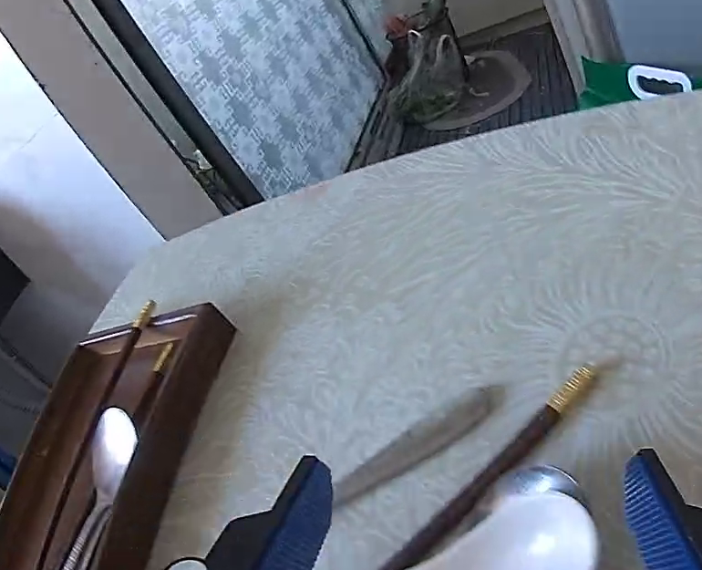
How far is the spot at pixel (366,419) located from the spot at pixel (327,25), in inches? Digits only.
59.9

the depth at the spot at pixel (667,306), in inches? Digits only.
7.8

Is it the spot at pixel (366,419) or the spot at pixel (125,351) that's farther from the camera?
spot at pixel (125,351)

